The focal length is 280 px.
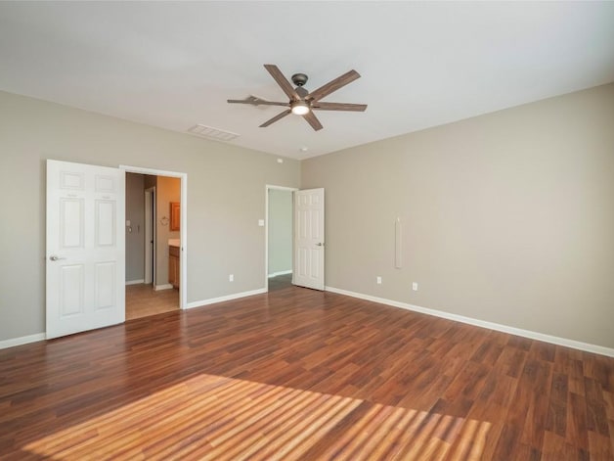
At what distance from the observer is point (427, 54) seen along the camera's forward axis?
243 centimetres

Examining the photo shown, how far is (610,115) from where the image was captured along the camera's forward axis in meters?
2.95

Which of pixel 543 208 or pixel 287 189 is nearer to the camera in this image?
pixel 543 208

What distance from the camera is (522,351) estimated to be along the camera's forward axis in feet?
9.92

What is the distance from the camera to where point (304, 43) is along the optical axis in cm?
229

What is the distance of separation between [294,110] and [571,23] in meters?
2.22

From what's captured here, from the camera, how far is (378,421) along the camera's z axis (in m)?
1.94

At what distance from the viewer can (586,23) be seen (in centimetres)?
208

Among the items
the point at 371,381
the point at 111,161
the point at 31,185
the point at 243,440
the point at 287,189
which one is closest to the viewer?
the point at 243,440

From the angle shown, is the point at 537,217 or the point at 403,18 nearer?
the point at 403,18

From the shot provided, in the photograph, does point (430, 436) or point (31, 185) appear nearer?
point (430, 436)

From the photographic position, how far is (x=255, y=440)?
1754mm

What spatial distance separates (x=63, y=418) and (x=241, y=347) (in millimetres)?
1502

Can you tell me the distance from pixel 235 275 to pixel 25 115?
3.46 m

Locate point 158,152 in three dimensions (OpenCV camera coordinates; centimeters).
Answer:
(-225, -119, 419)

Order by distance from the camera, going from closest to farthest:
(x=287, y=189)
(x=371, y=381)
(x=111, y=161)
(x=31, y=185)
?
(x=371, y=381) < (x=31, y=185) < (x=111, y=161) < (x=287, y=189)

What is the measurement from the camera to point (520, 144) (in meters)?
3.45

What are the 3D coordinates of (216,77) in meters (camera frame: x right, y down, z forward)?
(-0.92, -1.55, 2.81)

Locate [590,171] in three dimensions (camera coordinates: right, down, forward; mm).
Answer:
(3083, -639, 3046)

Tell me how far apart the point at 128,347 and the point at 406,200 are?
4263mm

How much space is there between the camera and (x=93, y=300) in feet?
11.7

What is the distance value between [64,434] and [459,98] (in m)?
4.65

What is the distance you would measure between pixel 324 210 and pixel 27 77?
176 inches
